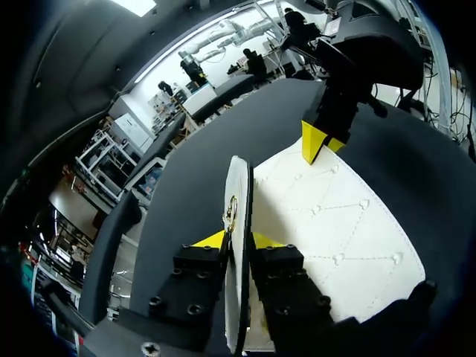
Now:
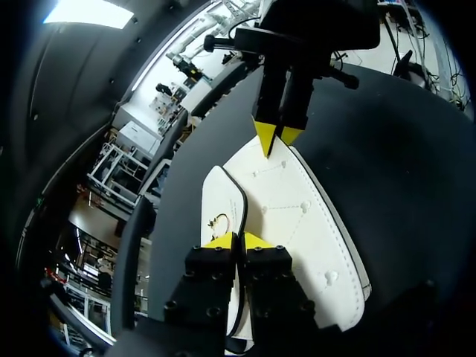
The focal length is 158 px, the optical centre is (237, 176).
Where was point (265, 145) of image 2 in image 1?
[313, 151]
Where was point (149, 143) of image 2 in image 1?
[142, 139]
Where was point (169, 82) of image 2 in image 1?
[172, 81]
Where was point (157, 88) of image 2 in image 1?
[159, 86]
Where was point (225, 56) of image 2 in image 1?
[232, 66]
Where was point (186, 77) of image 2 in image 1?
[189, 80]
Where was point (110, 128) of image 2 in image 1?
[106, 115]
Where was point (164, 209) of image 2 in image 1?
[158, 207]
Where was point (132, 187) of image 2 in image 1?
[118, 180]
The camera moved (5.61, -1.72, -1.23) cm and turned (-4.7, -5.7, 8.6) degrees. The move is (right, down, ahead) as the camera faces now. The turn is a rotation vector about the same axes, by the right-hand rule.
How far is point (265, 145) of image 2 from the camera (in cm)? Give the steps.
In image 1: (313, 151)
Lens distortion: too large to triangulate
Depth ≈ 14.4 cm
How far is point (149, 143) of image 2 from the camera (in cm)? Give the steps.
In image 1: (142, 139)
Lens distortion: too large to triangulate
Depth ≈ 408.7 cm
